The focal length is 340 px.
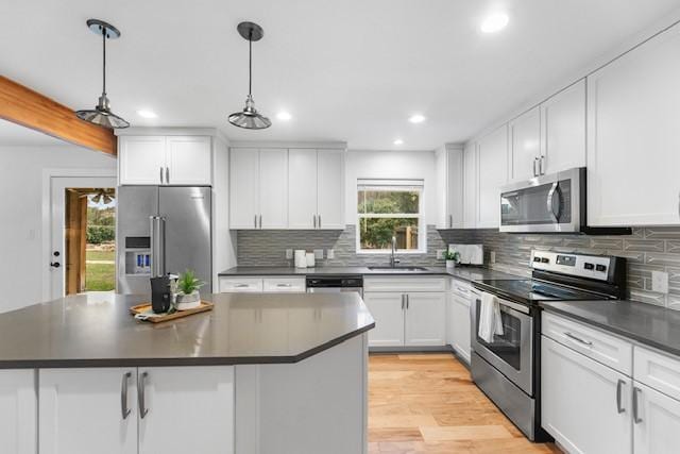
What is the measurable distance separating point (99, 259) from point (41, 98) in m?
2.24

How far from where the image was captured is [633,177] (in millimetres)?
1809

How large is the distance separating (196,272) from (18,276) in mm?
2629

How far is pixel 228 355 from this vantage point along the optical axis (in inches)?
47.2

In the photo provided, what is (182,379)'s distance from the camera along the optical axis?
123cm

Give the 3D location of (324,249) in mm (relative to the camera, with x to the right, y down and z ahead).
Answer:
(-198, 287, 4328)

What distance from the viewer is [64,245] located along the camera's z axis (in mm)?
4203

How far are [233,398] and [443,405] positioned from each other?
201cm

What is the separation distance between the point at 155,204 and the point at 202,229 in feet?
1.73

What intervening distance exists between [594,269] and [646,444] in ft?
3.75

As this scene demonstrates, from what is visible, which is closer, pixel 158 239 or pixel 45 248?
pixel 158 239

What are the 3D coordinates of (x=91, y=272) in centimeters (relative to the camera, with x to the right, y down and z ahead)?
(-314, 58, 425)

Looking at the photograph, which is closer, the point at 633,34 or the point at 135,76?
the point at 633,34

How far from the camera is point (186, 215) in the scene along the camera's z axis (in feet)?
11.1

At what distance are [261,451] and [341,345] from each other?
590 millimetres

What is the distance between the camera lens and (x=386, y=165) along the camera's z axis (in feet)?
14.3

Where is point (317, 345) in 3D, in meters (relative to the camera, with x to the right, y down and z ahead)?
(-0.09, 0.45, 1.29)

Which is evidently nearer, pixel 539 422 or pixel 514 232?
pixel 539 422

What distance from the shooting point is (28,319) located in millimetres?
1654

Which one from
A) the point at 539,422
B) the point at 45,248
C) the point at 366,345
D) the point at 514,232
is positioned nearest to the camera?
the point at 366,345

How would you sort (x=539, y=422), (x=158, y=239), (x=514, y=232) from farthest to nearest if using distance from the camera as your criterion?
(x=158, y=239) > (x=514, y=232) > (x=539, y=422)

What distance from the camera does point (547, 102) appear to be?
2.48 meters

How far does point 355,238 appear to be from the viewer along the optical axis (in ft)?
14.3
